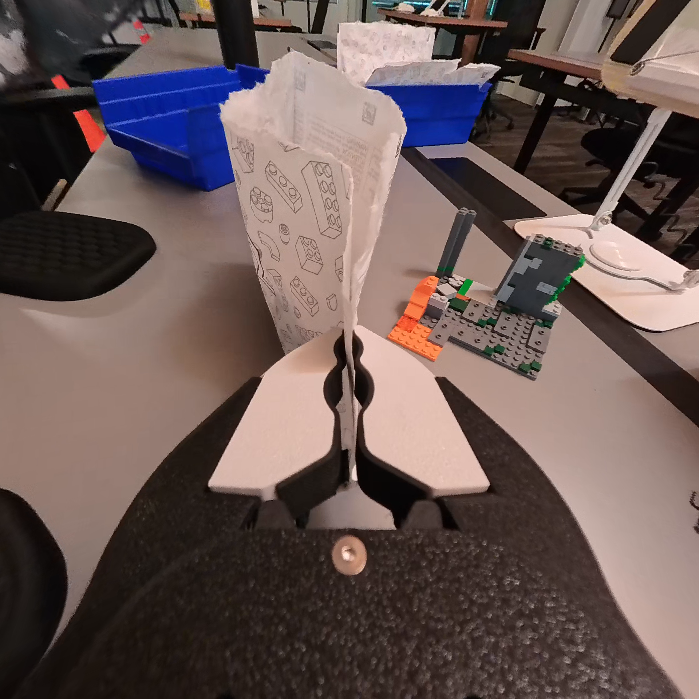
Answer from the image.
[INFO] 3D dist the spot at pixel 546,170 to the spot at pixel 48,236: 346.0 centimetres.
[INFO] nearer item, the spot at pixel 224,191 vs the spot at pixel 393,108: The spot at pixel 393,108.
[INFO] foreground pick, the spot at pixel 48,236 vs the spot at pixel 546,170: The spot at pixel 48,236.
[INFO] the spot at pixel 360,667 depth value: 3.9 centimetres.
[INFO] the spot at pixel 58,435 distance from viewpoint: 20.3 centimetres.
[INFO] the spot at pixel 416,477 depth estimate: 6.6 centimetres.
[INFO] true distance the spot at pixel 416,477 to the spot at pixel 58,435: 25.7 centimetres.
